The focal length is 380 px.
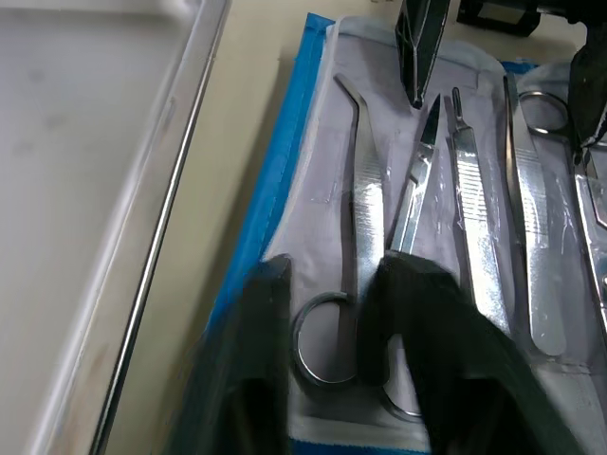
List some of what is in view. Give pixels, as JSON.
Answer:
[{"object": "scissor ring", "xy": [327, 336]}]

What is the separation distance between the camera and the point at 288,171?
0.119m

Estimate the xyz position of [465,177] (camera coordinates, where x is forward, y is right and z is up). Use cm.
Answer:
(12.8, 5.6, 1.7)

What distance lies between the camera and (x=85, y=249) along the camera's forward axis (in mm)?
127

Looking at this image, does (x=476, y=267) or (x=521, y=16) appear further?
(x=521, y=16)

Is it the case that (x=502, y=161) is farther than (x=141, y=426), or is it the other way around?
(x=502, y=161)

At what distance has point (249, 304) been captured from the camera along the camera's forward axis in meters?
0.072

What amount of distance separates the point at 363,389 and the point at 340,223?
0.155 feet

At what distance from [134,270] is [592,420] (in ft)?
0.431

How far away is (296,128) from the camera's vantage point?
12.7cm

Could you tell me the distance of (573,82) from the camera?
14.9 centimetres

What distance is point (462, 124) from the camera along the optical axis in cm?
14.1

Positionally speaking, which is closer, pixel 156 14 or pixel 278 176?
pixel 278 176

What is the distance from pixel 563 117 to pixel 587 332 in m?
0.087

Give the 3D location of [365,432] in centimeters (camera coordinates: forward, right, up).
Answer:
(8.6, 1.4, -4.8)

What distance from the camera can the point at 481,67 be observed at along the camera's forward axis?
6.36 inches

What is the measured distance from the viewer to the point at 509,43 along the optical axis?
0.182 m

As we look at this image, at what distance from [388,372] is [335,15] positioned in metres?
0.179
